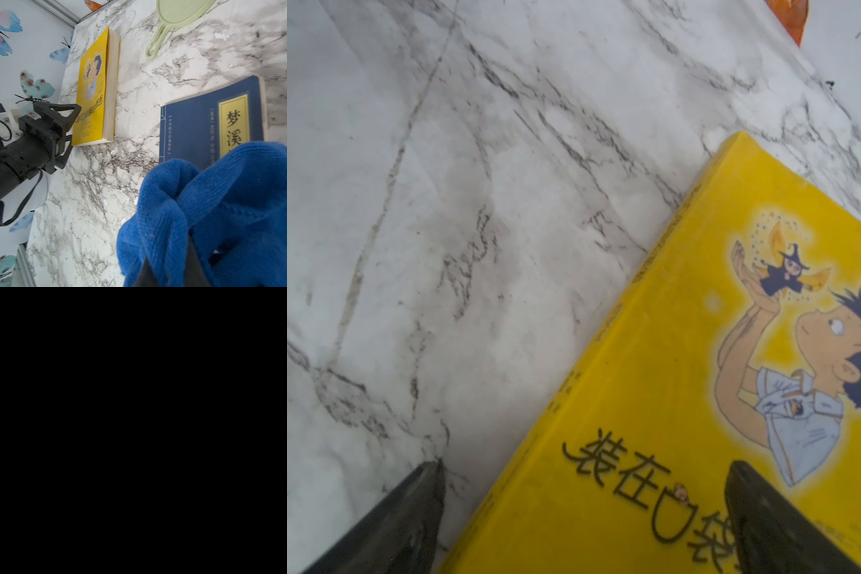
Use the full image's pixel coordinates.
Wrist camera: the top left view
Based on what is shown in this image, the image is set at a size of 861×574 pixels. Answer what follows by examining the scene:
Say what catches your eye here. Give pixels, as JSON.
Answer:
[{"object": "cloth", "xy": [233, 199]}]

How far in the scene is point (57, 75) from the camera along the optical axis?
0.604 metres

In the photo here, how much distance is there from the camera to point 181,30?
23.5 cm

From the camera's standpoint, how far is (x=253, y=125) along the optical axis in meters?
0.144

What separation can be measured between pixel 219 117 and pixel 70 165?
38.5 centimetres

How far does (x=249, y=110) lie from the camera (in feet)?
0.490

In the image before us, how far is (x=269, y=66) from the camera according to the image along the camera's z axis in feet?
0.482

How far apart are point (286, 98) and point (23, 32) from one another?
2.226 feet

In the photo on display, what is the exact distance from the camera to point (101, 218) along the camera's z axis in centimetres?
31.3

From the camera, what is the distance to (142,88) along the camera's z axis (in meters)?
0.279

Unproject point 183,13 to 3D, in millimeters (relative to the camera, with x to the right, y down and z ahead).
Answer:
(60, -179, 229)

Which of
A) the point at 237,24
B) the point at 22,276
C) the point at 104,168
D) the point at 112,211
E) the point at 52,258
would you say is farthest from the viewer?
the point at 22,276

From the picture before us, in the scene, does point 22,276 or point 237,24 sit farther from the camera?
point 22,276

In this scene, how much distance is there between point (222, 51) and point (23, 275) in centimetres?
76.3

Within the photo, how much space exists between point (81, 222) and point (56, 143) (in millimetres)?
176

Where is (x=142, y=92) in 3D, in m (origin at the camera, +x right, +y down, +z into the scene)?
(0.000, -0.081, 0.278)

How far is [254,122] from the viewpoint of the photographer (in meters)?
0.144

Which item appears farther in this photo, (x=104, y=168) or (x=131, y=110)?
(x=104, y=168)
